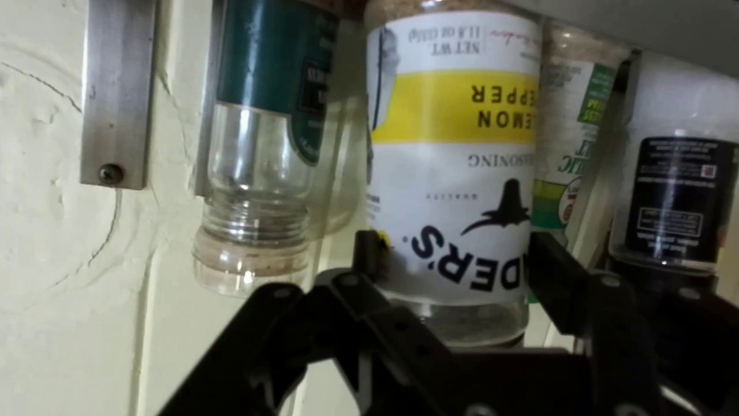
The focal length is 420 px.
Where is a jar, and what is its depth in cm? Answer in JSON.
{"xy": [456, 116], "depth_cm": 13.5}
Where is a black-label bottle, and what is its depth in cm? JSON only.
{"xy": [681, 203], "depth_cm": 17.9}
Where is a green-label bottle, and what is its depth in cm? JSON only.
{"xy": [262, 86], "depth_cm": 15.4}
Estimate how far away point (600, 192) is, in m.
0.258
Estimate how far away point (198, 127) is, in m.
0.191
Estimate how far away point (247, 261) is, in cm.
16.7
